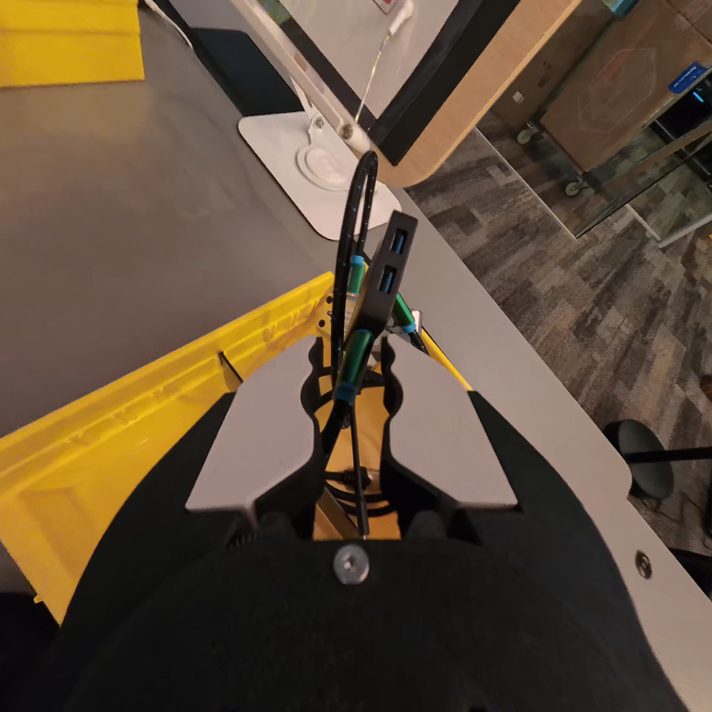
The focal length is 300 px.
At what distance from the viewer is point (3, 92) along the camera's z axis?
0.313 metres

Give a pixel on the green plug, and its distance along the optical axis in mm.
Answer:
(352, 360), 131 mm

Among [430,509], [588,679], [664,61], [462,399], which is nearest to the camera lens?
[588,679]

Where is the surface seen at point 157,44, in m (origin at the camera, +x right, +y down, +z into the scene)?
(-0.278, -0.438, 0.420)

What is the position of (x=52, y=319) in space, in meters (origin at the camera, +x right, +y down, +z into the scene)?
(-0.261, -0.031, 0.257)

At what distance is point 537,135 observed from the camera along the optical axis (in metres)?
2.678

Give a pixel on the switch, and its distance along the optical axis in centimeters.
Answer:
(385, 277), 13.1 centimeters

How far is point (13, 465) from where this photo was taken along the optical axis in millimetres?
159

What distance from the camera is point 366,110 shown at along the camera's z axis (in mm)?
268

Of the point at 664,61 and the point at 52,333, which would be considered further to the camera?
the point at 664,61

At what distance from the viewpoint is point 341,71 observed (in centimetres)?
26.8

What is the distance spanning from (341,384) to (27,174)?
40.2 centimetres

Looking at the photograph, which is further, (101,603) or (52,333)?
(52,333)

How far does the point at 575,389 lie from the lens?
1575mm

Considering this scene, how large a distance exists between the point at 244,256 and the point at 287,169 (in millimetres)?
164

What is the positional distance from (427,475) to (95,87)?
0.557 meters

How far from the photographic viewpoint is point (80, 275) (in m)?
0.277

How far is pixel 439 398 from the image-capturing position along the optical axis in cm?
9.2

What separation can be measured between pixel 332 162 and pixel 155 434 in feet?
1.387
